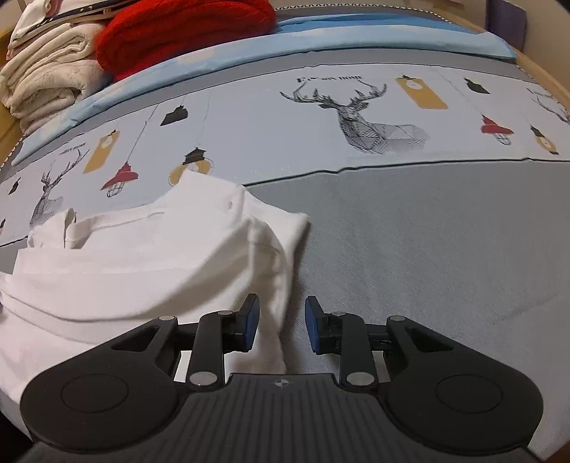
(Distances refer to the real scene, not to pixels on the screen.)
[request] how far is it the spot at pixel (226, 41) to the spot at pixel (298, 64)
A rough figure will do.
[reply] The distance is about 333 mm.
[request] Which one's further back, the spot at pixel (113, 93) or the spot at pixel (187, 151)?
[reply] I think the spot at pixel (113, 93).
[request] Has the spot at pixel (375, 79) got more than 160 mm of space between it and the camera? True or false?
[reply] True.
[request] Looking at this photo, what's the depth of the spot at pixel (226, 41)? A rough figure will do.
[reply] The depth is 610 mm.
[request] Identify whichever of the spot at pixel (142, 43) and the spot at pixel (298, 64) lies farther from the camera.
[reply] Farther: the spot at pixel (142, 43)
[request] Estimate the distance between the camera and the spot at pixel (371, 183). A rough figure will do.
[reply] Somewhere near 268 mm.
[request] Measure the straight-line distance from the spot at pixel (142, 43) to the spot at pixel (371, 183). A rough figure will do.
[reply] 788 mm or so.
